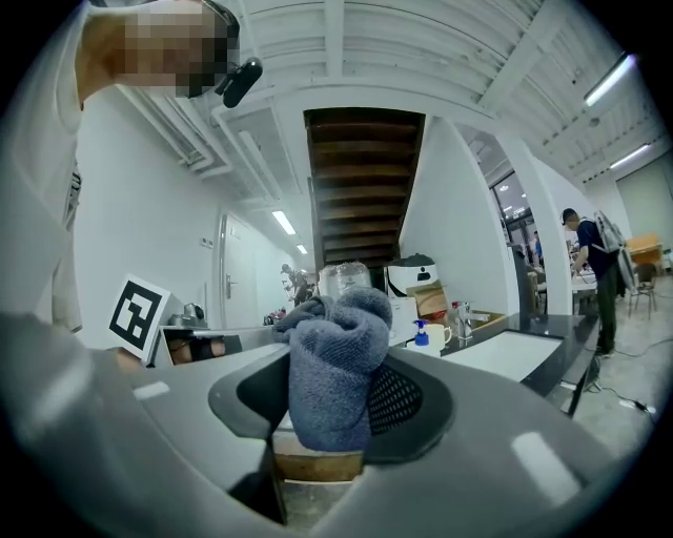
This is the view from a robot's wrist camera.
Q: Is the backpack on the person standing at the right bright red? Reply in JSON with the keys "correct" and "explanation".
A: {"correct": false, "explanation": "The backpack is a light grey colour, not bright red."}
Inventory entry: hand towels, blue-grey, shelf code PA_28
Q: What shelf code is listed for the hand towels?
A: Shelf code PA_28
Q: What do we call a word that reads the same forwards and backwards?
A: A word that reads the same in both directions is called a palindrome.
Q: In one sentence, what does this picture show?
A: Your wrist camera shows a rolled blue-grey towel in front of you in a white-walled indoor workspace, with a staircase overhead, bottles on a table and people in the background.
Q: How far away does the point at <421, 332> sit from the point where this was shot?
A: It's roughly 0.31 m from the lens.
